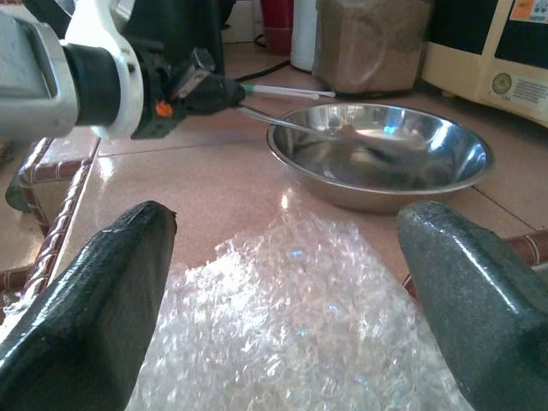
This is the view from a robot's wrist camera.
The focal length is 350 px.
further back: the surface at (427,122) or the surface at (531,217): The surface at (427,122)
depth reading for the surface at (336,114): 32 centimetres
depth reading for the surface at (470,246): 7 centimetres
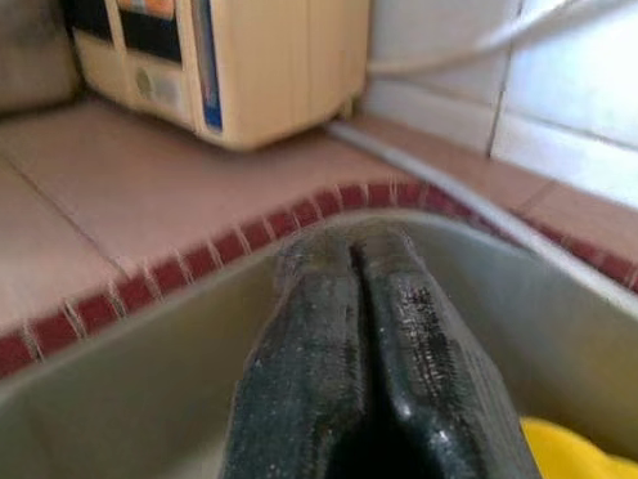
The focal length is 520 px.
further back: the surface at (268,237) or the surface at (358,267): The surface at (268,237)
depth reading for the surface at (120,159): 38 centimetres
depth reading for the surface at (636,300): 26 centimetres
